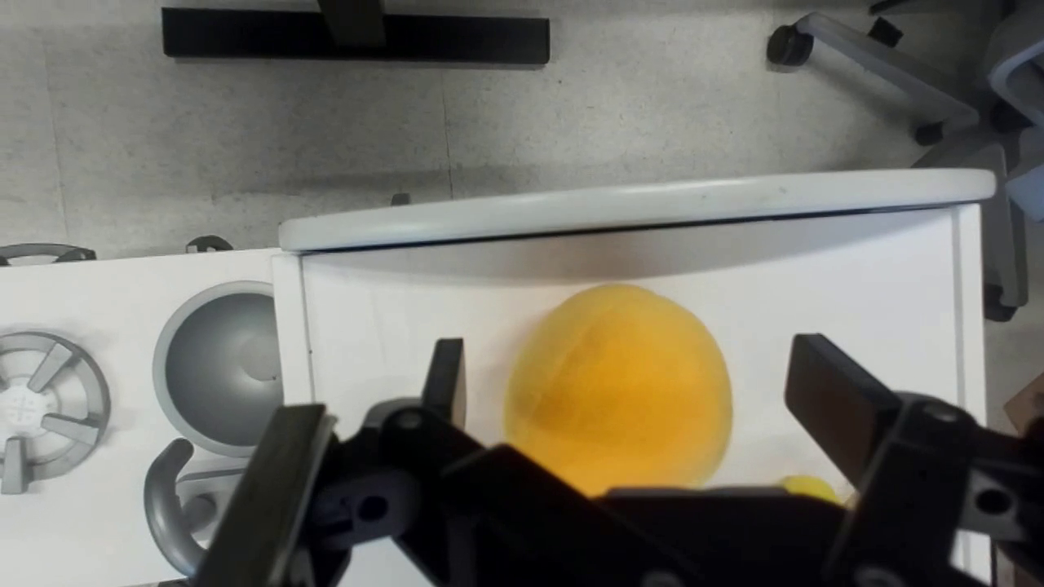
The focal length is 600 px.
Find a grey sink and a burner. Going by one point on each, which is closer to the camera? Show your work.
Grey sink: pixel (221, 368), depth ≈ 58.1 cm
Burner: pixel (72, 425), depth ≈ 51.5 cm
Comparison: 51.5 < 58.1
Closer to the camera: burner
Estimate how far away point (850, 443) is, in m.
0.13
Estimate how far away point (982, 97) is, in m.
0.98
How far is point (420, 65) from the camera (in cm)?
99.2
